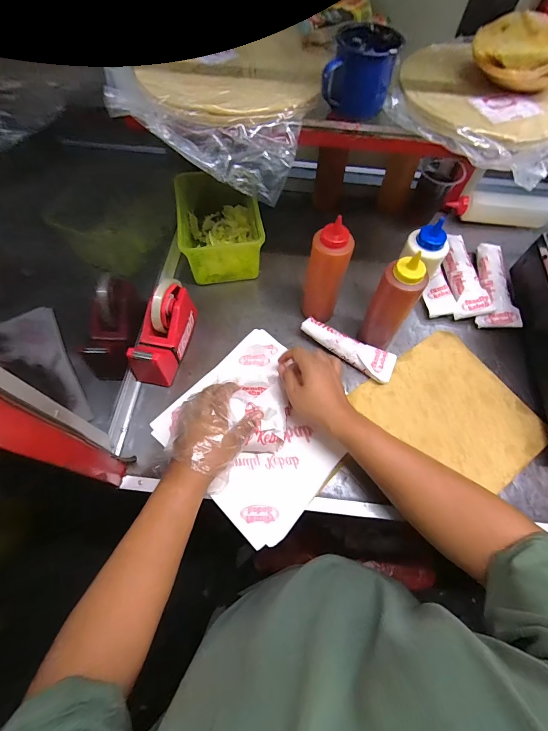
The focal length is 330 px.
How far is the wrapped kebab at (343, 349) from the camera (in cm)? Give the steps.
Edge pixels: (300, 329), (393, 370)
Real span ≈ 17.8 cm
Apparent span = sqrt((393 - 300)^2 + (370 - 329)^2) = 102 px
Distance = focal length * real span / apparent span = 330 * 17.8 / 102 = 57.6 cm
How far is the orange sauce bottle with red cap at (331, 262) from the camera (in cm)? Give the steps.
Edge pixels: (339, 215), (306, 318)
Real span ≈ 17.8 cm
Apparent span = sqrt((339 - 306)^2 + (318 - 215)^2) = 108 px
Distance = focal length * real span / apparent span = 330 * 17.8 / 108 = 54.4 cm
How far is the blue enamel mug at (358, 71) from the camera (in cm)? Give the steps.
Edge pixels: (374, 22), (342, 119)
Real span ≈ 12.2 cm
Apparent span = sqrt((374 - 342)^2 + (119 - 22)^2) = 102 px
Distance = focal length * real span / apparent span = 330 * 12.2 / 102 = 39.5 cm
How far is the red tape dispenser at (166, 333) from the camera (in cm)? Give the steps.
Edge pixels: (183, 286), (141, 383)
Real span ≈ 17.4 cm
Apparent span = sqrt((183 - 141)^2 + (383 - 286)^2) = 106 px
Distance = focal length * real span / apparent span = 330 * 17.4 / 106 = 54.2 cm
